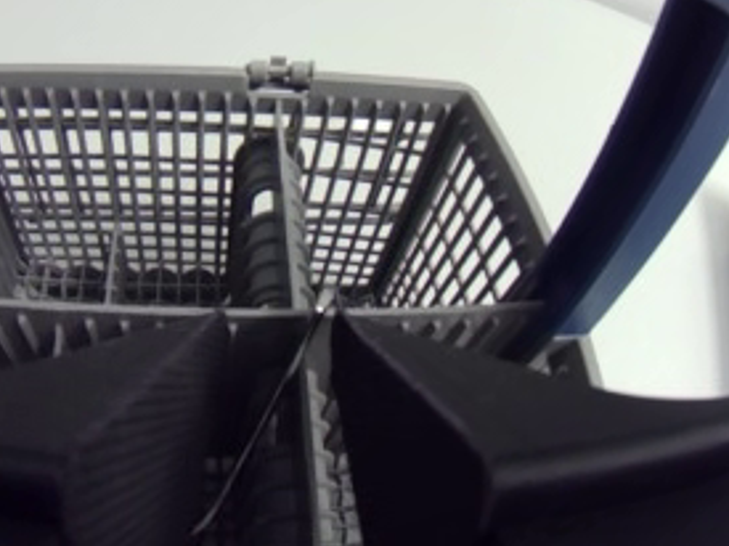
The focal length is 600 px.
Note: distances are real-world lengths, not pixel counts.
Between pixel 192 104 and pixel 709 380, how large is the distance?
28.1cm

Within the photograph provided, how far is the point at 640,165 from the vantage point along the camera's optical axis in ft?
0.308

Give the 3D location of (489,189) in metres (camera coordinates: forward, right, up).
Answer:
(0.166, 0.035, 0.023)

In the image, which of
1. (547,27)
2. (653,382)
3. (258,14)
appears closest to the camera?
(653,382)

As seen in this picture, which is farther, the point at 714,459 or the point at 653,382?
the point at 653,382

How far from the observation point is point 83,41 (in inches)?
12.46

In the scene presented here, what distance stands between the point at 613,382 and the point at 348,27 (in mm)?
273

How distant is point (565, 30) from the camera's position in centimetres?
44.1

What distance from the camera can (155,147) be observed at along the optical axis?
17.4 centimetres

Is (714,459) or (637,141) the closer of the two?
(714,459)

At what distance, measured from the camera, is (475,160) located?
0.171m

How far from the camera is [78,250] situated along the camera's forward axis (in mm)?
203

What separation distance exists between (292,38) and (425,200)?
209 mm

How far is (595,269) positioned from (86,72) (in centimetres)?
14.1

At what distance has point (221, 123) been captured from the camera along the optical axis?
17.6 centimetres

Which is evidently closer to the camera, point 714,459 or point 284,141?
point 714,459

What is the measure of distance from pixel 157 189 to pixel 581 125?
287mm

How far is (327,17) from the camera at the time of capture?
1.242 ft

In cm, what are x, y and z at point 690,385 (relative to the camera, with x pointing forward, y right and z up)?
(27.5, 16.7, -6.3)

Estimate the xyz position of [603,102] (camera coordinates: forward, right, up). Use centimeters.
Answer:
(39.3, 17.2, 11.4)

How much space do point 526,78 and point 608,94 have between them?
7.0 cm

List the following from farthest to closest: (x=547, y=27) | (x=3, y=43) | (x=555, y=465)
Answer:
(x=547, y=27), (x=3, y=43), (x=555, y=465)

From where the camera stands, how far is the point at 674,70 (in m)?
0.084
